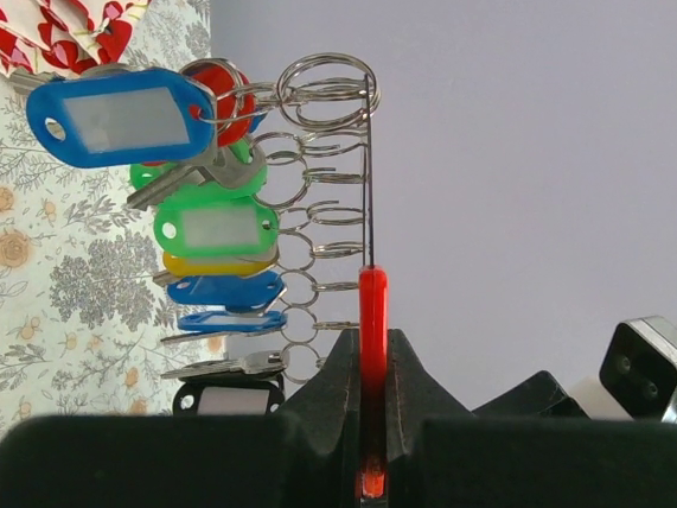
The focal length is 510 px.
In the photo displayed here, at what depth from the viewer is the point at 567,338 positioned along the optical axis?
689 millimetres

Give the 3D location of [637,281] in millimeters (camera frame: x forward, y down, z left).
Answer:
(661, 38, -410)

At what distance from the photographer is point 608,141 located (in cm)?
66.6

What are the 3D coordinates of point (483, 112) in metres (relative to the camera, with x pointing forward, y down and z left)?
(0.714, -0.202, -0.207)

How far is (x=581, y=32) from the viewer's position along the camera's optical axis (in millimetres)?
673

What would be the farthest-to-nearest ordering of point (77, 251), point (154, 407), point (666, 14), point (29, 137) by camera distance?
point (666, 14)
point (154, 407)
point (77, 251)
point (29, 137)

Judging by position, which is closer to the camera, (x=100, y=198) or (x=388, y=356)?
(x=388, y=356)

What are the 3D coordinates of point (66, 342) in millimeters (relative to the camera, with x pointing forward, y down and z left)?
(472, 79, 240)

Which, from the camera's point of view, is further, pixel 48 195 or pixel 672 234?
pixel 672 234

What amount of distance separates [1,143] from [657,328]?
471 mm

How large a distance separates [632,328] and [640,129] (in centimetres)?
54.4

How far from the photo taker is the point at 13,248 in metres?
0.425

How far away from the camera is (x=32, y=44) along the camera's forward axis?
0.437 m

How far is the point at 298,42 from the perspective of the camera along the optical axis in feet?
2.593

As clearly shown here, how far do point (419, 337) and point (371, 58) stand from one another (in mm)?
419

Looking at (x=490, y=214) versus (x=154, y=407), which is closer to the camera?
(x=154, y=407)

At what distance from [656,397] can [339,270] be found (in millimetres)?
580

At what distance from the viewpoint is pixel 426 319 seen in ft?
2.447

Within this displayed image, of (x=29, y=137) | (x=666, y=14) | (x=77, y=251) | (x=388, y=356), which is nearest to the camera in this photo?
(x=388, y=356)

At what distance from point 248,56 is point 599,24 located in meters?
0.515

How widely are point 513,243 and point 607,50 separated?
0.951 feet

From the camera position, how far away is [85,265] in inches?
19.56

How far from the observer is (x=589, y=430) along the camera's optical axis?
0.033 metres
